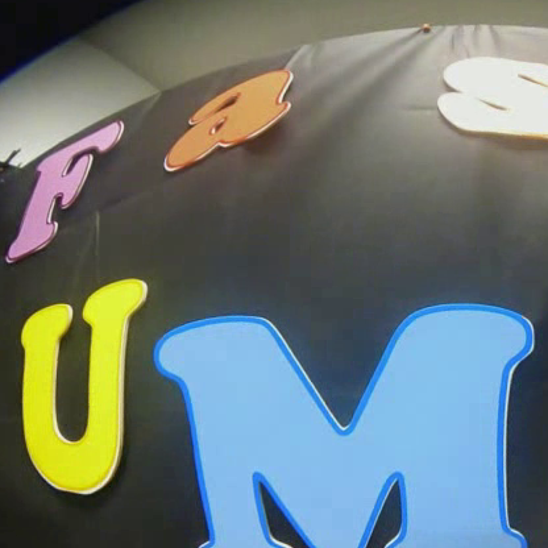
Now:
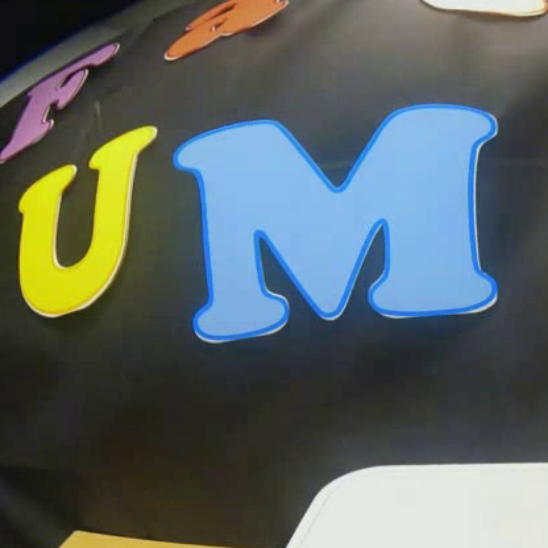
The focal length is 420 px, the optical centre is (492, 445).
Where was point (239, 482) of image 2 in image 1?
out of view
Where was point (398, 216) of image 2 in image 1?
[415, 467]
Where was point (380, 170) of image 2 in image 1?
[394, 403]
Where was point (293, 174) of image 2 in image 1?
[290, 403]
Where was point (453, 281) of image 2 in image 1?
[478, 540]
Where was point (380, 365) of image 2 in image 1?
out of view
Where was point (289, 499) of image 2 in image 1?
out of view
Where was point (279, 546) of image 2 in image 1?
out of view
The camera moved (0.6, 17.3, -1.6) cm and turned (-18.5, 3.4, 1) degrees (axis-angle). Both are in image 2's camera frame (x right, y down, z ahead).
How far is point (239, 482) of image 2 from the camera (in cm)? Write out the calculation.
In image 1: out of view, so can't triangulate
Estimated depth ≈ 49.0 cm
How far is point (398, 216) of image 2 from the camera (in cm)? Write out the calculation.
In image 1: (415, 467)
Lens distortion: too large to triangulate
Estimated depth ≈ 37.1 cm
